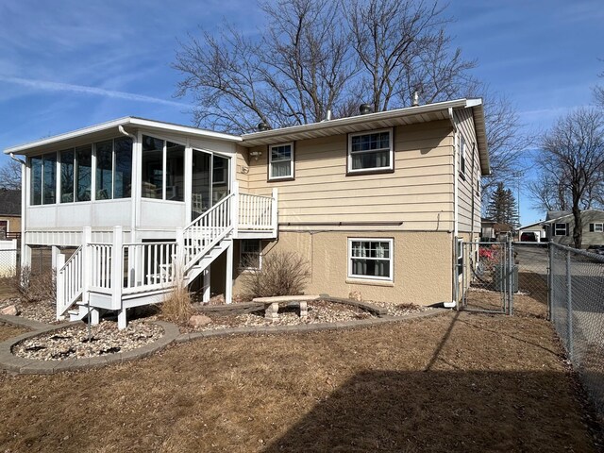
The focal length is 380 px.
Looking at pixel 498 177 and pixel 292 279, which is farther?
pixel 498 177

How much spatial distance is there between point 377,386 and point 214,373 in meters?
1.87

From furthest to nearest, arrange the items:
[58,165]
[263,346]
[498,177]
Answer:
[498,177] > [58,165] > [263,346]

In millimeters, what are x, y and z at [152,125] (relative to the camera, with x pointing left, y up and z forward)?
(3166, 2147, 8070)

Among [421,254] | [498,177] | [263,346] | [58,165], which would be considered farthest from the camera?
[498,177]

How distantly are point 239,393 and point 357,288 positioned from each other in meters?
5.38

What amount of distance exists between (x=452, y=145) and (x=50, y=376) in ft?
25.7

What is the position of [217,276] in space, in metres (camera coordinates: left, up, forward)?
(2.37, -1.41, 10.68)

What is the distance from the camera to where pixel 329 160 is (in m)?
9.51

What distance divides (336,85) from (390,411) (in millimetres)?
21158

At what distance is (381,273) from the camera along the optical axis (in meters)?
8.80

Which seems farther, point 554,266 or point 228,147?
point 228,147

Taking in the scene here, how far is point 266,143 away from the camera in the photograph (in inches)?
412

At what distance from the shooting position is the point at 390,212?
28.4 ft

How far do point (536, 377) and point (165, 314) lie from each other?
18.3ft

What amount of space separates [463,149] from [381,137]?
254 cm

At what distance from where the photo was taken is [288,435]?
316cm

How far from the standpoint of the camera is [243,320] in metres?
7.04

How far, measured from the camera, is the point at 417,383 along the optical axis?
166 inches

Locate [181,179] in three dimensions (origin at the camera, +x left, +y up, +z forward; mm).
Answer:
(2857, 1109, 9055)

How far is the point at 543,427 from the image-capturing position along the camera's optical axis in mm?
3312

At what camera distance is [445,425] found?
333cm

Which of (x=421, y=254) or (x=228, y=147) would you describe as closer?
(x=421, y=254)
